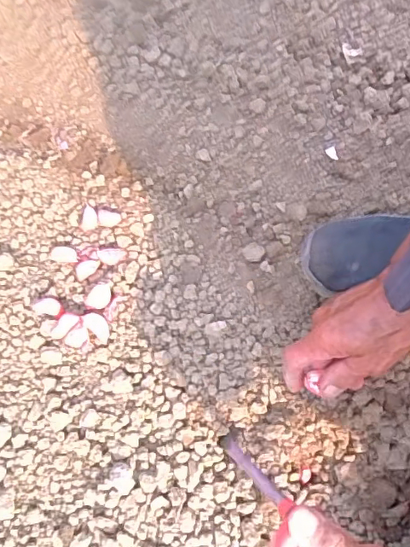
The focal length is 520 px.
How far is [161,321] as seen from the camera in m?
0.544

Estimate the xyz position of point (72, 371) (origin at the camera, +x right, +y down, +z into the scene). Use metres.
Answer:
(-0.134, 0.100, 0.530)

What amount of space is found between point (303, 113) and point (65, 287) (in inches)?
13.38

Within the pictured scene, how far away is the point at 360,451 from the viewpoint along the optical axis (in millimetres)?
503

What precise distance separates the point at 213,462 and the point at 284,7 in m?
0.571

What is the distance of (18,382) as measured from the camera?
527 mm

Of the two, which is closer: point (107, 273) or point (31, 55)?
point (107, 273)

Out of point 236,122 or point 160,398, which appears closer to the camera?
point 160,398

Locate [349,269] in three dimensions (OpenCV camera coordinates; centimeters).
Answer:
(13.9, -0.4, 50.4)

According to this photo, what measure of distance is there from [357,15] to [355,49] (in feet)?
0.189

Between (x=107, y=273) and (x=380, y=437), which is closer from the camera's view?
(x=380, y=437)

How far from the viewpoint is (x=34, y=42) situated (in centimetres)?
66.3

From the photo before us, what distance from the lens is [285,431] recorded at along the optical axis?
0.490 metres

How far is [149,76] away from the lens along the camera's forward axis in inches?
25.60

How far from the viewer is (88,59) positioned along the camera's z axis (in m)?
0.658

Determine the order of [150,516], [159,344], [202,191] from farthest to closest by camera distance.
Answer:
[202,191], [159,344], [150,516]

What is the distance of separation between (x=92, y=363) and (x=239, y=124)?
1.051ft

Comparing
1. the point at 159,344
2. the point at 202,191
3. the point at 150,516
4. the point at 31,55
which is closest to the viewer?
the point at 150,516

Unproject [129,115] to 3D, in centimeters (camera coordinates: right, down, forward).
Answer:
(-9.2, -19.1, 63.3)

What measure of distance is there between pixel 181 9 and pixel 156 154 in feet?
0.724

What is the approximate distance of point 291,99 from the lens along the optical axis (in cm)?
62.9

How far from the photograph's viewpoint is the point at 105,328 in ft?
1.757

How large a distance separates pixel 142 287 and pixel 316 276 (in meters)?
0.182
